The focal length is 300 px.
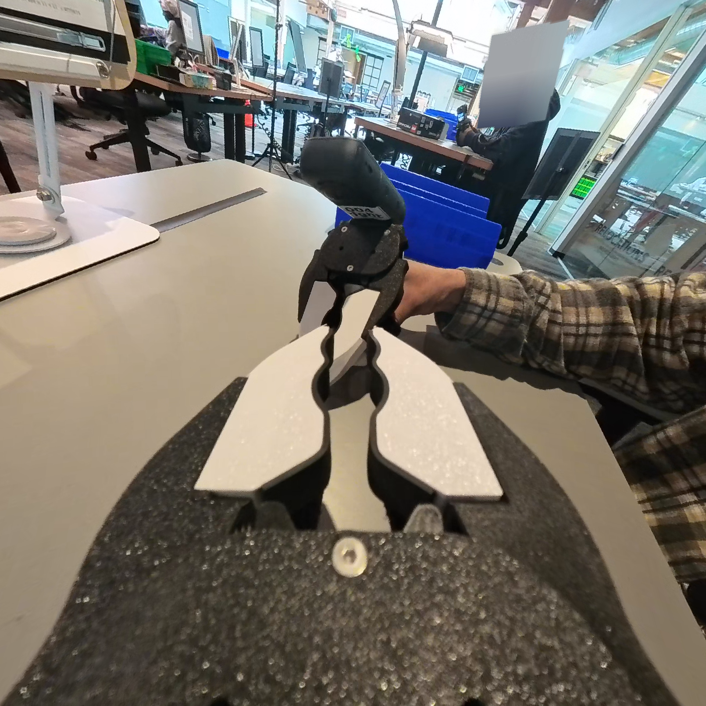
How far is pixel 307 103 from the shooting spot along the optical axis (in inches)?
128.26

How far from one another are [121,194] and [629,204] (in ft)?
13.677

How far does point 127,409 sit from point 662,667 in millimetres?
370

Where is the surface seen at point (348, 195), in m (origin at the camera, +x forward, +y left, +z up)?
(0.208, 0.003, 0.111)

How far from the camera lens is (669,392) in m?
0.334

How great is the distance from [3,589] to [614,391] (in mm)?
591

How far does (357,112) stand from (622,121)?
3502mm

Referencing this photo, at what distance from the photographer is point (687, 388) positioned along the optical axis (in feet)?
1.056

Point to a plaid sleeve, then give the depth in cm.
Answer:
(573,324), 35.0 cm

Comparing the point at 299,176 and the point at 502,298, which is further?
the point at 299,176

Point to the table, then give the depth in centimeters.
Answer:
(134, 343), 25.2 centimeters

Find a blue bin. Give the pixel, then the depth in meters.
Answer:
(439, 229), 0.495 meters

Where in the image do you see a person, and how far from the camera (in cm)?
(512, 153), 156.4 cm

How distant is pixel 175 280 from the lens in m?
0.329

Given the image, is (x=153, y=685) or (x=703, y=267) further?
(x=703, y=267)

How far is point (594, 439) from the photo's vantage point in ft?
1.000

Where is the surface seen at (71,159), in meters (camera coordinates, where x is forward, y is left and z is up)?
(2.303, 2.189, 1.506)

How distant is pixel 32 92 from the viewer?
0.287 m

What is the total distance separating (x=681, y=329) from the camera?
0.304 m

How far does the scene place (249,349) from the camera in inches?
11.00

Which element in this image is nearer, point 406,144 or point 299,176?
point 406,144
